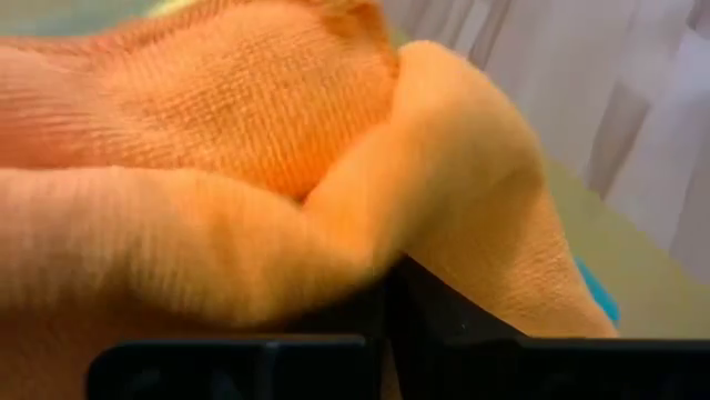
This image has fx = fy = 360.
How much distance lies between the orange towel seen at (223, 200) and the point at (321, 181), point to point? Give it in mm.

25

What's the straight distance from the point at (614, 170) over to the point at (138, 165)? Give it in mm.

248

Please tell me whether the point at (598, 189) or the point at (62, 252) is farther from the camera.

point at (598, 189)

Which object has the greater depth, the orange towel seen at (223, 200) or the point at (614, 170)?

point at (614, 170)

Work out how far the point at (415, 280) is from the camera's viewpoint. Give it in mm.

80

